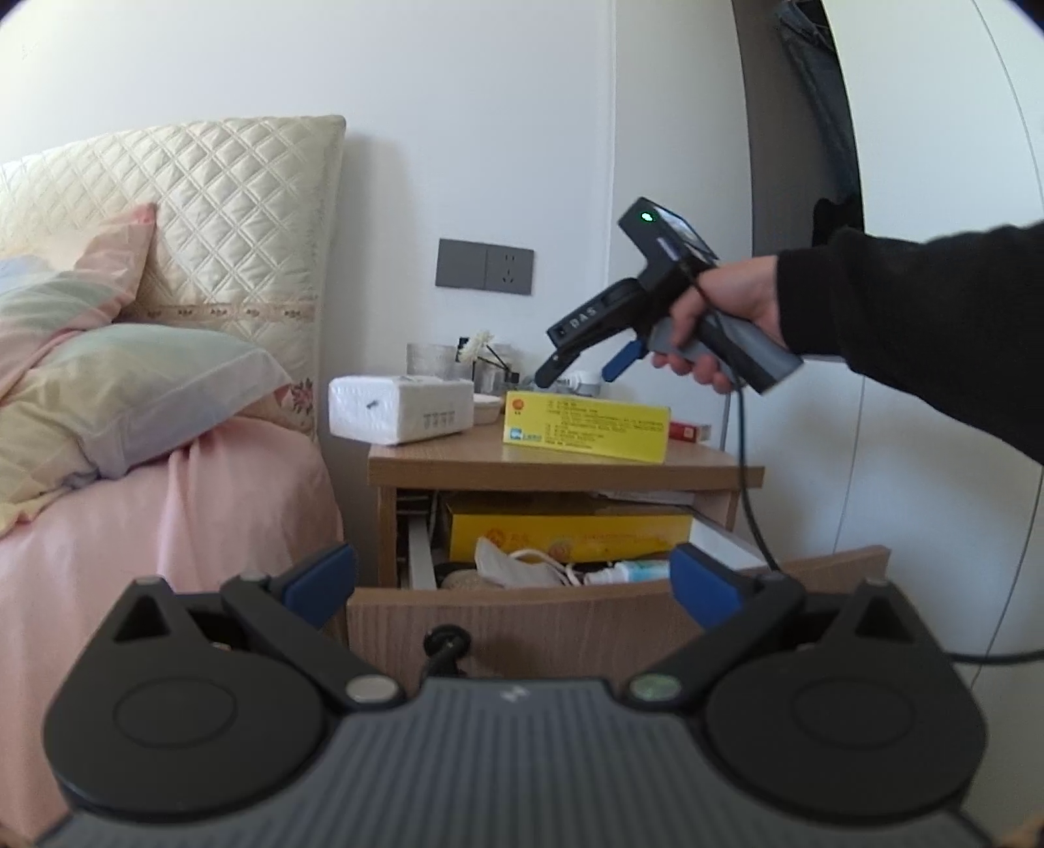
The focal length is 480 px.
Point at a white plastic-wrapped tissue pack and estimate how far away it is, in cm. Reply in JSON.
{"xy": [378, 410], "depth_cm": 41.3}
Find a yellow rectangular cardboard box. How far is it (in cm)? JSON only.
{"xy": [560, 422], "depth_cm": 46.2}
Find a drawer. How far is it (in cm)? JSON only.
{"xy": [571, 631], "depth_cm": 23.1}
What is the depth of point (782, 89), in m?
0.857
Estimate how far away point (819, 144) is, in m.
0.907
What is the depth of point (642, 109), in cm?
79.6
